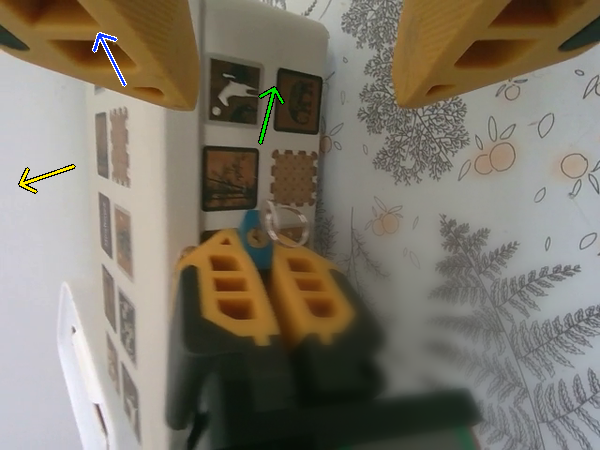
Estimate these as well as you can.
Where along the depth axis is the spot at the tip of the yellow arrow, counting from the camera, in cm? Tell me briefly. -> It's about 50.6 cm away.
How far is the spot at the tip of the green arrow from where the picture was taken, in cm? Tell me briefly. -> 16.7 cm or so.
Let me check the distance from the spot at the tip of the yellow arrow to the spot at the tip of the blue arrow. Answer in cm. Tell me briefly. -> Roughly 56.9 cm.
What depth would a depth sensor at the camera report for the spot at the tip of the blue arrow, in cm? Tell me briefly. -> 6.0 cm.
